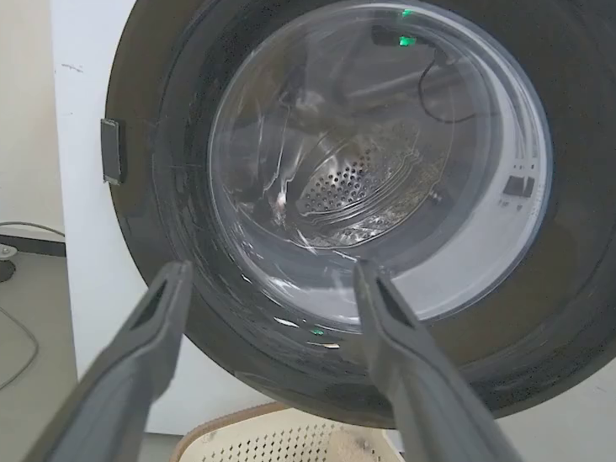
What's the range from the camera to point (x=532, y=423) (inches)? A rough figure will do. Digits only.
32
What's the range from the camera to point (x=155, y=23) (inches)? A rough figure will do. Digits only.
14
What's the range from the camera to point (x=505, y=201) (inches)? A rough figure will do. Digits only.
19
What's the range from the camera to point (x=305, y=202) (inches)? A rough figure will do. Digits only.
20
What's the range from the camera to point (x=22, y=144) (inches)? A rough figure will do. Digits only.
36
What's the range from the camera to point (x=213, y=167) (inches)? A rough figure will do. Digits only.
17
